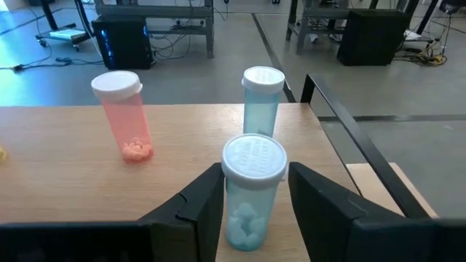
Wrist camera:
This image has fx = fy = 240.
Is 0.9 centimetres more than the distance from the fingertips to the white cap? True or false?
False
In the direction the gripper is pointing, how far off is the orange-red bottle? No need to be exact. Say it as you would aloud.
Four centimetres
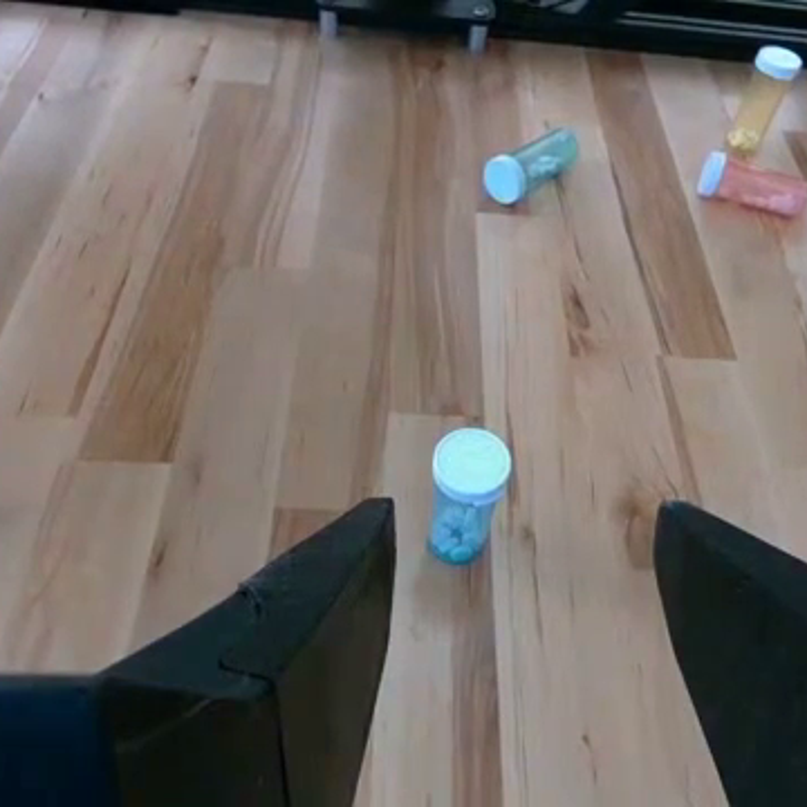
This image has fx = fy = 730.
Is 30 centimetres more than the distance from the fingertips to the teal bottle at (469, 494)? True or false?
True
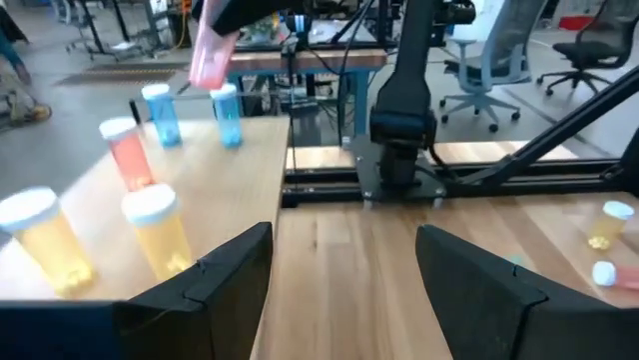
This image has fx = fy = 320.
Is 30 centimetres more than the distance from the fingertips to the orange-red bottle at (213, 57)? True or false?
True
